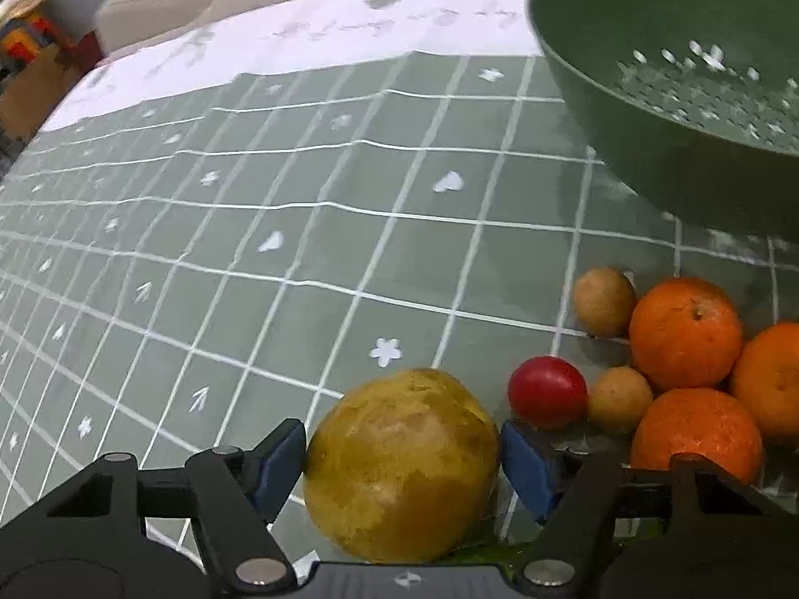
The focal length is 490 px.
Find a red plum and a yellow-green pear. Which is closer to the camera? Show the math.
Red plum: pixel (548, 391), depth: about 16.3 cm
Yellow-green pear: pixel (402, 465), depth: about 12.6 cm
Comparison: 12.6 < 16.3
Closer to the camera: yellow-green pear
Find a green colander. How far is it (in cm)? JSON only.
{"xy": [727, 91], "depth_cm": 22.4}
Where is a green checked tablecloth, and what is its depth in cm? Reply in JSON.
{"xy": [208, 268], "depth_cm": 27.9}
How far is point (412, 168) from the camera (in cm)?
26.3
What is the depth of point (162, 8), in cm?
63.5
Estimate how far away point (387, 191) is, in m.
0.26
